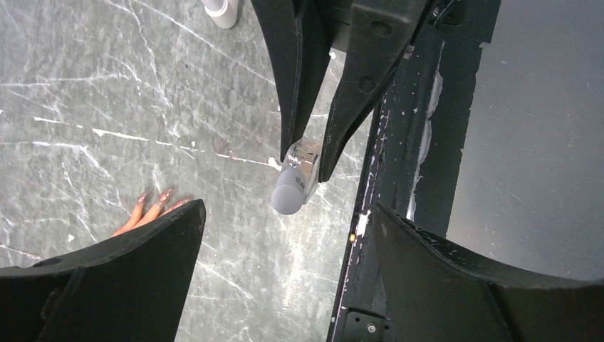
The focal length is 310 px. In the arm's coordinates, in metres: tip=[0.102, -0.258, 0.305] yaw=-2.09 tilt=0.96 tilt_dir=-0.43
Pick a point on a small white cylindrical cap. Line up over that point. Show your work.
Small white cylindrical cap: pixel (223, 16)
Where the gripper would land: (288, 208)
Offset right in the image ≈ -0.135 m
Offset up in the image ≈ 0.251 m
Image right, in the arm's axes = (cos(yaw), sin(yaw)) = (cos(-2.09), sin(-2.09)) = (-0.496, -0.868)
Image up, in the arm's axes = (-sin(yaw), cos(yaw)) = (0.868, -0.496)
Move = offset right × image right + offset up × image up = -0.135 × (-0.496, -0.868) + 0.251 × (0.868, -0.496) = (0.285, -0.007) m
Goal = tip + move = (0.102, -0.258) + (0.285, -0.007) = (0.387, -0.265) m
Distance to move = √(0.285² + (-0.007)²) = 0.285 m
Lined up to begin with (within 0.02 m)? 0.285 ≥ 0.02, so no
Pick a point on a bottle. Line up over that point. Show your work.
Bottle: pixel (298, 177)
Where the gripper would land: (288, 208)
Offset right in the image ≈ 0.004 m
Offset up in the image ≈ 0.016 m
Image right, in the arm's axes = (cos(yaw), sin(yaw)) = (cos(-2.09), sin(-2.09)) = (-0.496, -0.868)
Image up, in the arm's axes = (-sin(yaw), cos(yaw)) = (0.868, -0.496)
Move = offset right × image right + offset up × image up = 0.004 × (-0.496, -0.868) + 0.016 × (0.868, -0.496) = (0.012, -0.011) m
Goal = tip + move = (0.102, -0.258) + (0.012, -0.011) = (0.114, -0.269) m
Distance to move = √(0.012² + (-0.011)²) = 0.016 m
Lined up to begin with (within 0.02 m)? 0.016 < 0.02, so yes
